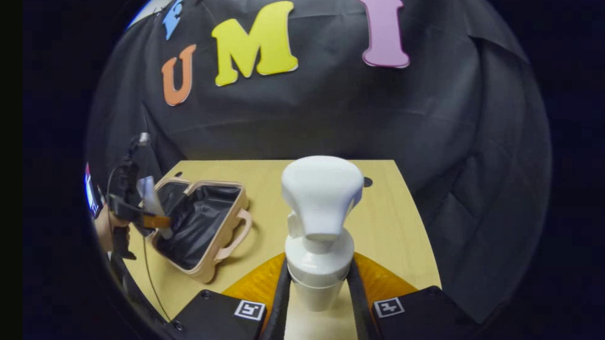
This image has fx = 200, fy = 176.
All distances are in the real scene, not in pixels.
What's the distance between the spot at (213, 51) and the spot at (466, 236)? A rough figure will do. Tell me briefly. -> 149 cm or so.
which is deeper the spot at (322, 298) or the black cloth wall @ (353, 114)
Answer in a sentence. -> The black cloth wall @ (353, 114) is the farther one.
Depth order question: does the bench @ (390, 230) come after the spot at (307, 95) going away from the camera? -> no
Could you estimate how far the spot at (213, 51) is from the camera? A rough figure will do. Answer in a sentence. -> Its depth is about 60 cm.
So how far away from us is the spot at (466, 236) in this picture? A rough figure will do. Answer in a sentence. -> The camera is 72 cm from the spot at (466, 236).
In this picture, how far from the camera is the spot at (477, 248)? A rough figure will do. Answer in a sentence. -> The depth is 62 cm.
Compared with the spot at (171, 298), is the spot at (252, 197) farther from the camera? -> yes
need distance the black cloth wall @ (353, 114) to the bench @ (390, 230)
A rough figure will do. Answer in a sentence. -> That's roughly 46 cm.
